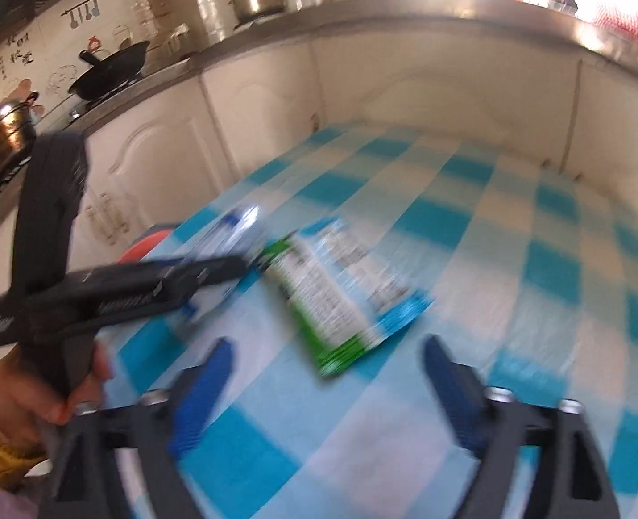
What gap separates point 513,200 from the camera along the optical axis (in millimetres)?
217

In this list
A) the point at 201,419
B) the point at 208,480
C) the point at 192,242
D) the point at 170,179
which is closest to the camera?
the point at 201,419

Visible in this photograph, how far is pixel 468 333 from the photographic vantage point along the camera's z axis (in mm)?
142

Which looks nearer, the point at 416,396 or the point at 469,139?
the point at 416,396

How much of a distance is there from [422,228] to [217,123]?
0.73 meters

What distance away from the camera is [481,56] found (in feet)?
0.73

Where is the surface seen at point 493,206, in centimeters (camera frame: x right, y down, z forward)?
(16.2, -5.1, 21.6)

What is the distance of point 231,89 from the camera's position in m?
0.56

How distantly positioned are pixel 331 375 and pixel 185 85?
79.1 cm

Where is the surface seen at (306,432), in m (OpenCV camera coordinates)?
(-0.007, 0.089, 0.122)

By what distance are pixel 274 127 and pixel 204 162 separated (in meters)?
0.29

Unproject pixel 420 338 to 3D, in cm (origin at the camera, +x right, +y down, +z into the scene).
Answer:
(5.9, 4.6, 14.8)

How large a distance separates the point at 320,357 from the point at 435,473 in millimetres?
90

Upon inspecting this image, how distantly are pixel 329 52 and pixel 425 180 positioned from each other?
287 mm

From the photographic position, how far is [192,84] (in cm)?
59.2

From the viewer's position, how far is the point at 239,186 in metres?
0.32

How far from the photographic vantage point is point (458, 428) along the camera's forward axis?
66 millimetres

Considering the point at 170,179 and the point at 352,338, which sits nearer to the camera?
the point at 352,338

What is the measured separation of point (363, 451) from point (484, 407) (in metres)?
0.07

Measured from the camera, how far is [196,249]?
0.604 feet

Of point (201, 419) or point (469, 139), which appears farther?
point (469, 139)

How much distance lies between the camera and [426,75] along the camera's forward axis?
29.2 cm

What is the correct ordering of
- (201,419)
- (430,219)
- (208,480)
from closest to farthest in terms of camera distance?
(201,419), (208,480), (430,219)
